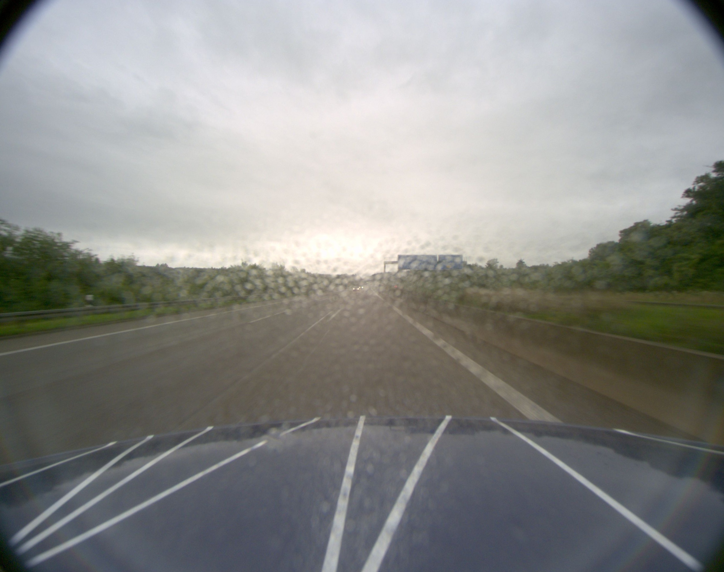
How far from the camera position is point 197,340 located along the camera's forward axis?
8463 millimetres

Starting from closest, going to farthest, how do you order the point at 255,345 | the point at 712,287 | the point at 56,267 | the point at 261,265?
1. the point at 255,345
2. the point at 56,267
3. the point at 712,287
4. the point at 261,265

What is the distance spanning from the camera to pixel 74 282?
15747 millimetres

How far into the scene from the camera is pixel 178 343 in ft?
26.6

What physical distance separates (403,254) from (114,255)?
4909 centimetres

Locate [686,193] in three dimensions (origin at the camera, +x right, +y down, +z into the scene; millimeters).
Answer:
(54285, -15982, 42724)

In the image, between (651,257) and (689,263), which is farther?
(651,257)

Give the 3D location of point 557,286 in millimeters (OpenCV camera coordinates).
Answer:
(29618, -422, 38830)

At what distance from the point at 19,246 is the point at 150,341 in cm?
1528

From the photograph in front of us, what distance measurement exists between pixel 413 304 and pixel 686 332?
13.8 meters

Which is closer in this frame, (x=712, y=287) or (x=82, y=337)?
(x=82, y=337)

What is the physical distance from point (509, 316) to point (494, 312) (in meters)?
0.51

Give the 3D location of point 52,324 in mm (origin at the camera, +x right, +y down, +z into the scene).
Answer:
(-13809, 1583, 11285)

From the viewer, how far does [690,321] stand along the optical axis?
10.8 feet

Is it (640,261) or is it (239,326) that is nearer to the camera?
(239,326)

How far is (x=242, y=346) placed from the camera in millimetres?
7366

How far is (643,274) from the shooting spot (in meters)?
29.6

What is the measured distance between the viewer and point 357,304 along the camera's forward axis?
74.0 feet

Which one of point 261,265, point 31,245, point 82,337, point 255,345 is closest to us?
point 255,345

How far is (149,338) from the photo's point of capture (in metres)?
8.89

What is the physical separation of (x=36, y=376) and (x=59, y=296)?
14138 mm

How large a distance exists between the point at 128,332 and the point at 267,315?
6.25 metres

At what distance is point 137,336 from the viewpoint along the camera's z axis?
364 inches
